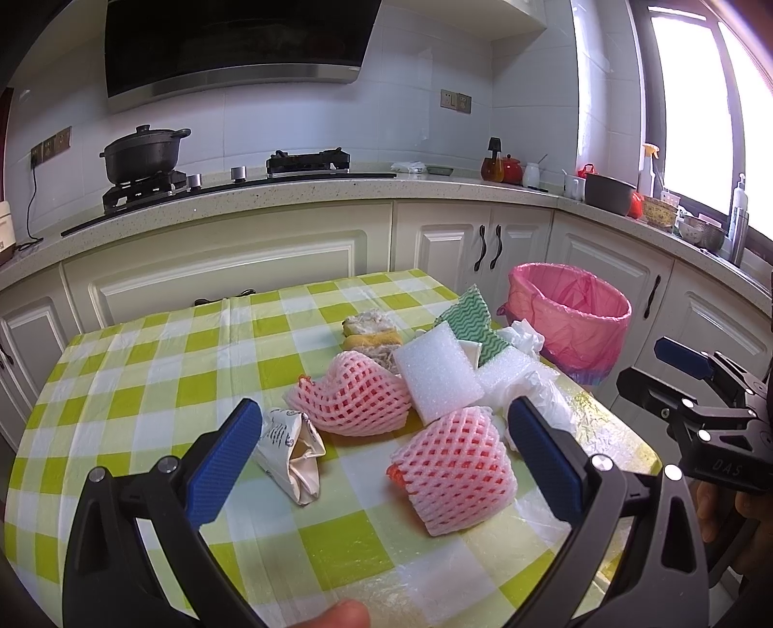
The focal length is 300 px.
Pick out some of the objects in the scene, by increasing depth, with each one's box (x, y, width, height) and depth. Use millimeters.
- pink foam fruit net: [386, 407, 131, 129]; 178 mm
- white foam block: [392, 322, 92, 103]; 226 mm
- crumpled white plastic bag: [500, 370, 76, 81]; 236 mm
- pink foam fruit net: [285, 351, 126, 86]; 238 mm
- yellow sponge: [343, 331, 60, 20]; 330 mm
- crumpled white plastic bag: [496, 319, 49, 40]; 354 mm
- pink trash can: [498, 263, 133, 123]; 358 mm
- black cooking pot: [585, 173, 51, 43]; 645 mm
- gas stove: [61, 148, 335, 89]; 646 mm
- crumpled white plastic bag: [391, 161, 35, 12]; 1013 mm
- red jar: [502, 155, 21, 30]; 1067 mm

